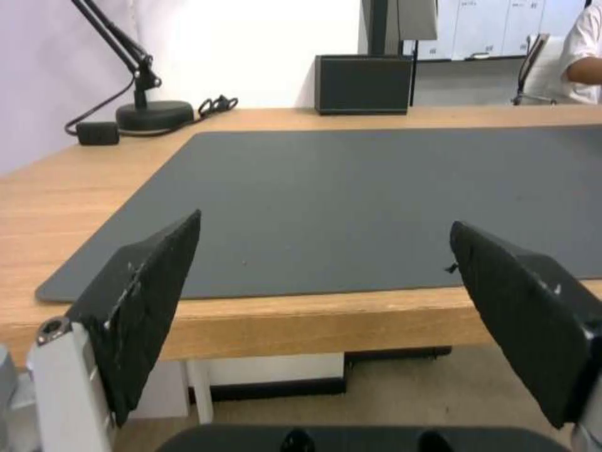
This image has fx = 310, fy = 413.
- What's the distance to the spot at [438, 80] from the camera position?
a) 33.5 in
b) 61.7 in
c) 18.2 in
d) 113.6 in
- d)
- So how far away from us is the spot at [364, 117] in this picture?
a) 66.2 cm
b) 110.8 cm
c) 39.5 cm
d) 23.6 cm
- a)
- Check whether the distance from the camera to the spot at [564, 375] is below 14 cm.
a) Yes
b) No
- a)
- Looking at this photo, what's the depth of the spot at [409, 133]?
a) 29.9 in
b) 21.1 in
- b)
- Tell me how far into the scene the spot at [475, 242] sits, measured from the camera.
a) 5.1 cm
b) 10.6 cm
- b)
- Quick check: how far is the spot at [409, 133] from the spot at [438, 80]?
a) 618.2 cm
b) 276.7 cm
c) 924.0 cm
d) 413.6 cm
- b)
